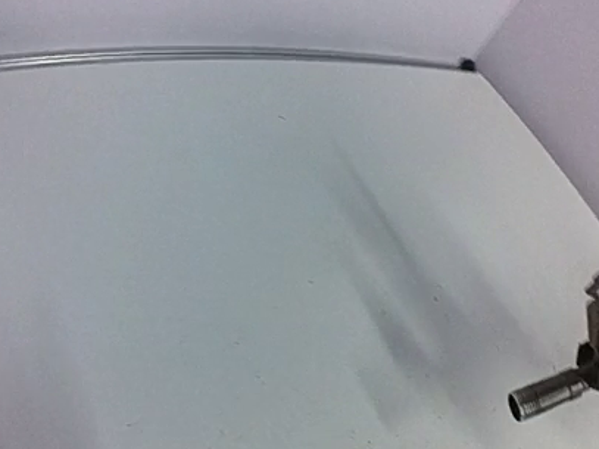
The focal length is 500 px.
Tell me how far it is between the surface at (292,330) and the surface at (364,346). Measure in inches. Just the number.
Answer: 2.4
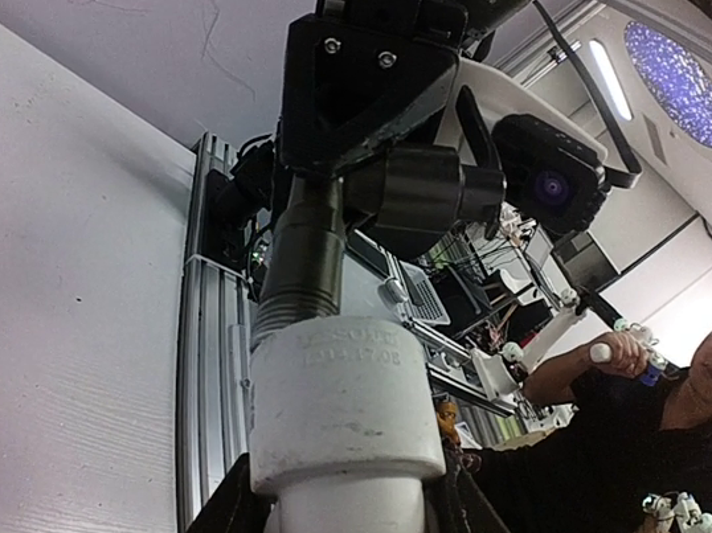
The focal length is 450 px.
Tell me how far it is between the surface at (376,372) and the surface at (319,495). Measure in inches. Just the number.
Answer: 0.9
